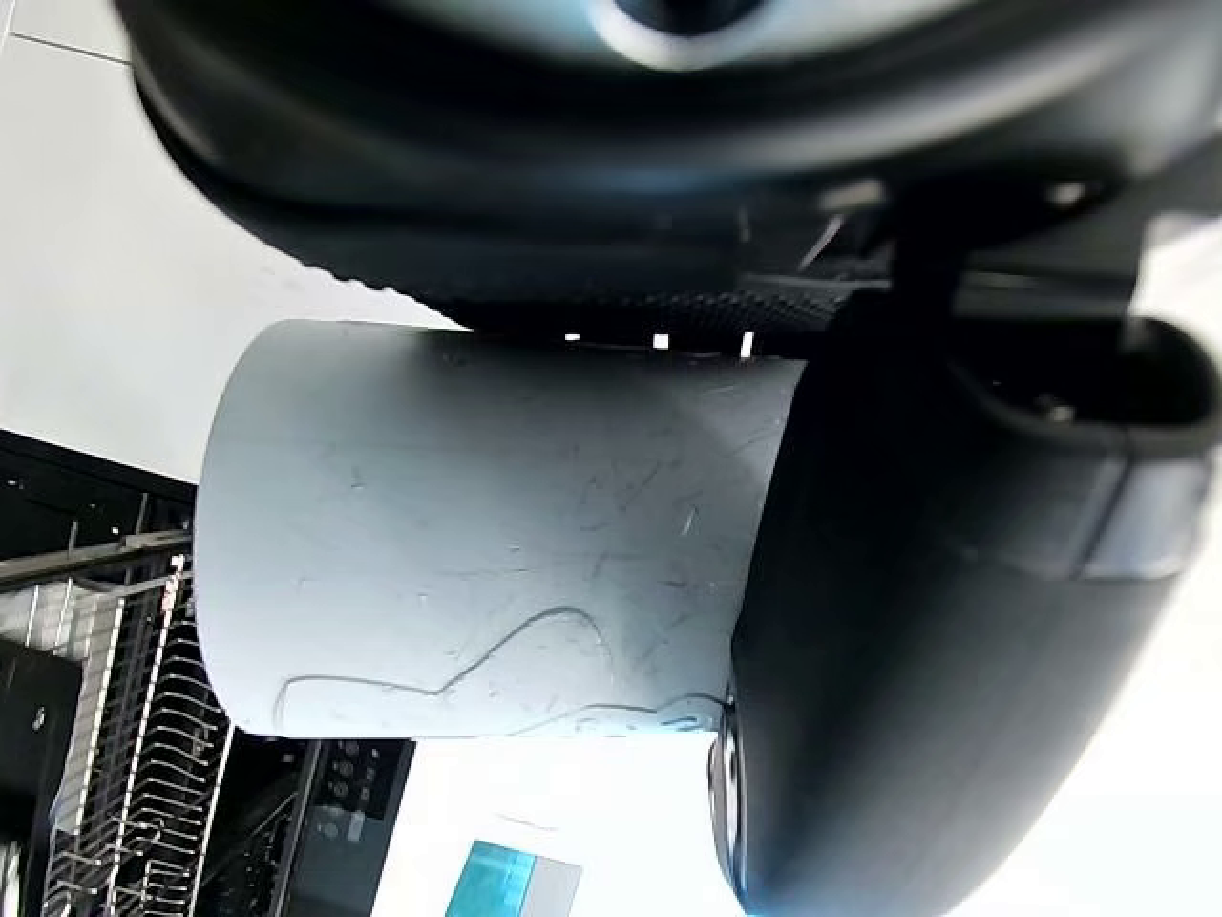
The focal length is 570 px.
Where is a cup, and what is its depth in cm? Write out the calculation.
Location: (487, 545)
Edge pixels: (471, 737), (506, 347)
Apparent size = √((506 − 471)² + (737 − 347)²) = 392 px
True size ≈ 5.6 cm
Depth = focal length × true size / apparent size = 570 × 5.6 / 392 = 8.1 cm
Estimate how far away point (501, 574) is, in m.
0.077
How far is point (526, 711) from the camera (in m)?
0.078
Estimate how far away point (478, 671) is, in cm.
7.7
